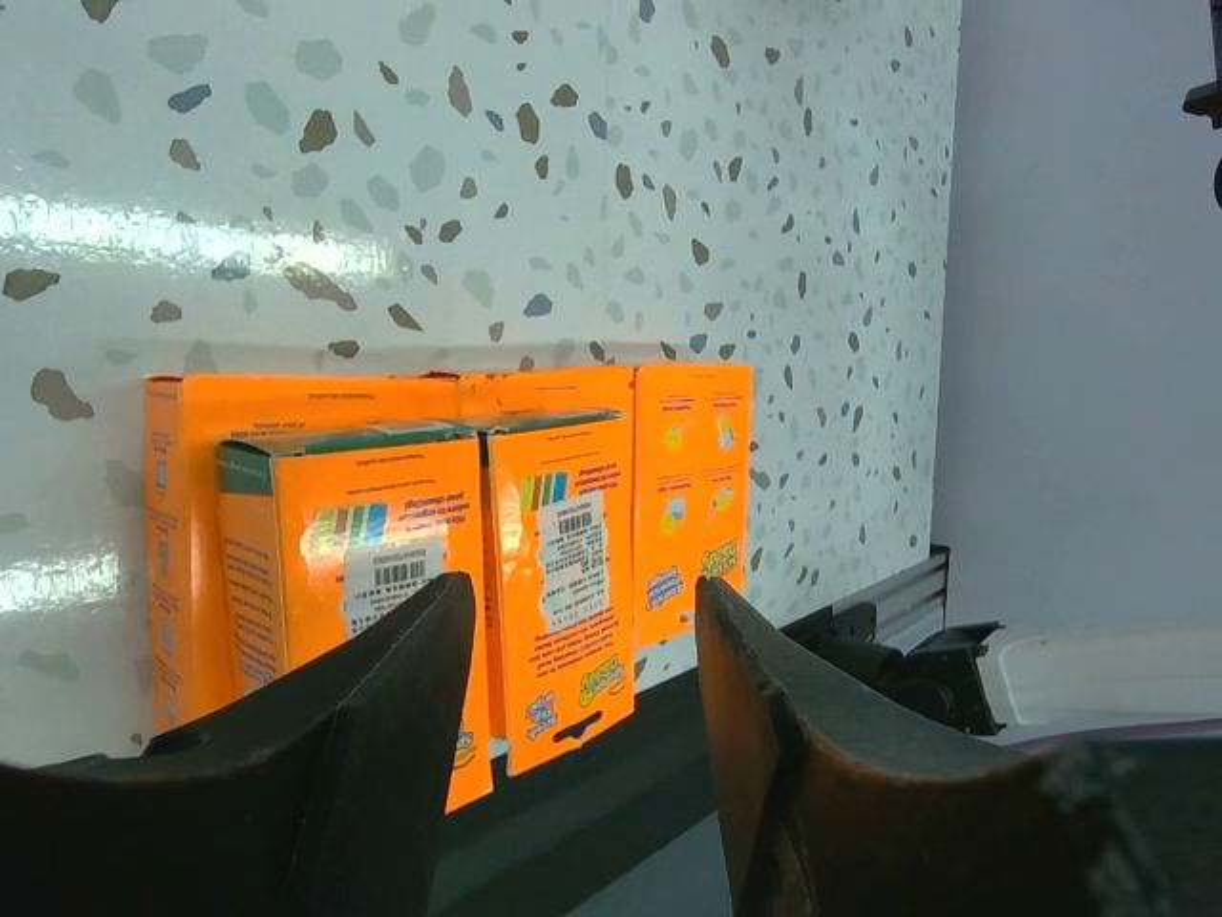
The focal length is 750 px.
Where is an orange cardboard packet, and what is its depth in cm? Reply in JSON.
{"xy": [340, 524], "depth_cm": 21.8}
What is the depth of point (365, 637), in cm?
10.8
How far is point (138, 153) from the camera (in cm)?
24.8
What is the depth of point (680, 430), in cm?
40.3
